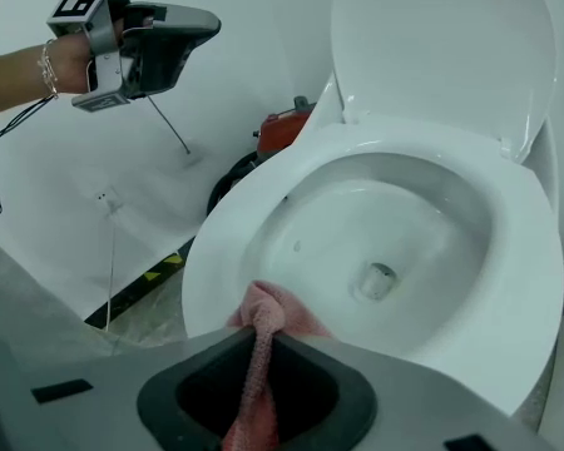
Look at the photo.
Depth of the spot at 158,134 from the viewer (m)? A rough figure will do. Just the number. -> 0.55
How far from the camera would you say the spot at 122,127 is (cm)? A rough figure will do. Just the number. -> 46
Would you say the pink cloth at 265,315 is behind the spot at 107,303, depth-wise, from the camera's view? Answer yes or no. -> No
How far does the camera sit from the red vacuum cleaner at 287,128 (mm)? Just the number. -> 542
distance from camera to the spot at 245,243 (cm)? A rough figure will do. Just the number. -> 19
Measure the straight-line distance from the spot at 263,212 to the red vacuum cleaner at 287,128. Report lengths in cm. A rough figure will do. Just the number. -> 43
